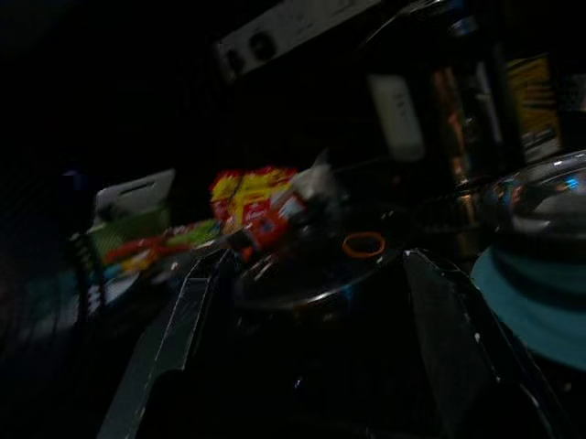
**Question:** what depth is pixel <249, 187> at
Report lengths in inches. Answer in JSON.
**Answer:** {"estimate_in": 25.9}

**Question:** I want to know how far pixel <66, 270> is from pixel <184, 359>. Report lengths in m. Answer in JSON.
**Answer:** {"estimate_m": 0.419}

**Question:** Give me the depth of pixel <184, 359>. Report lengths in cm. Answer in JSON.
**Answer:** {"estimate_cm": 6.5}

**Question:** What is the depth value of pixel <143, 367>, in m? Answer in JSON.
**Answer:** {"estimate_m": 0.064}

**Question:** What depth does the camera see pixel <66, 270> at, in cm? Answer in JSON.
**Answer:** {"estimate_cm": 41.1}

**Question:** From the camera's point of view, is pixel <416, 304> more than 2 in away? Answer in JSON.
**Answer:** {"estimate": true}

